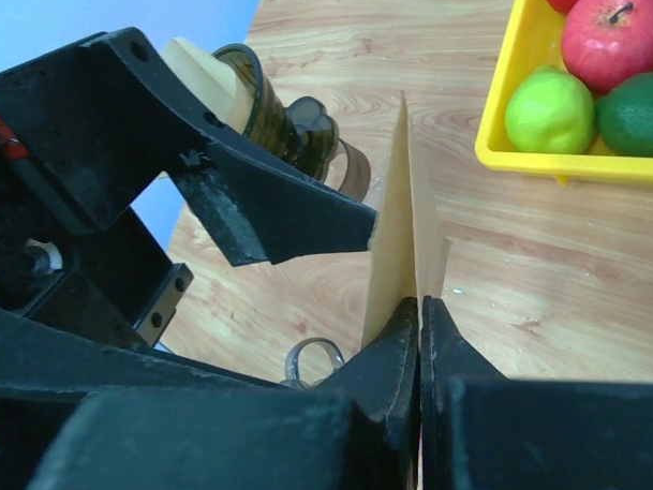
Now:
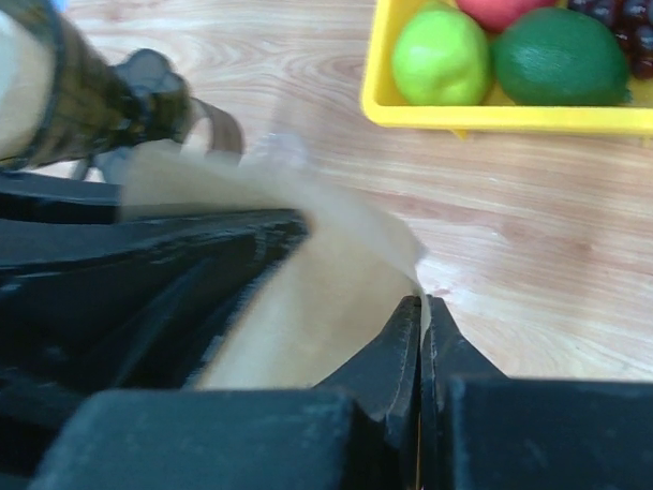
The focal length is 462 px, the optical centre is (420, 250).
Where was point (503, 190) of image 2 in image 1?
[598, 234]
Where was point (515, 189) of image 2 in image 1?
[610, 233]
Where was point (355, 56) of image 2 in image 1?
[470, 110]
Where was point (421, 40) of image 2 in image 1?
[534, 97]
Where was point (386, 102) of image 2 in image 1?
[497, 148]
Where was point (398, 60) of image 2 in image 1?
[511, 113]
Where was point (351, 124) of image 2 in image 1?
[461, 168]
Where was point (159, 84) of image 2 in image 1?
[313, 124]
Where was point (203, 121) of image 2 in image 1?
[340, 156]
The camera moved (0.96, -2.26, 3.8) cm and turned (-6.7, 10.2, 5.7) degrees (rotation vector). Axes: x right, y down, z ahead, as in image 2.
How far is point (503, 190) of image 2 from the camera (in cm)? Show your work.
In image 1: (598, 234)
Lens distortion: small
Corrected for the turn = (598, 234) rotated by (6.7, -10.2, -5.7) degrees = (505, 169)
Parallax in y = 169 - 190 = -21 px
Pixels from centre = 169 - 250 = -81 px
Depth = (focal length * move down - pixels from centre * move ahead) / parallax = (462 * (-2.26) - (-81) * 3.8) / (-21) = (-1044.12 - (-307.8)) / (-21) = -736.32 / (-21) = 35.1 cm
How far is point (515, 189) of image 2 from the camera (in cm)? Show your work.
In image 1: (610, 233)
Lens distortion: small
Corrected for the turn = (610, 233) rotated by (6.7, -10.2, -5.7) degrees = (516, 167)
Parallax in y = 167 - 189 = -22 px
Pixels from centre = 167 - 250 = -83 px
Depth = (focal length * move down - pixels from centre * move ahead) / parallax = (462 * (-2.26) - (-83) * 3.8) / (-22) = (-1044.12 - (-315.4)) / (-22) = -728.72 / (-22) = 33.1 cm
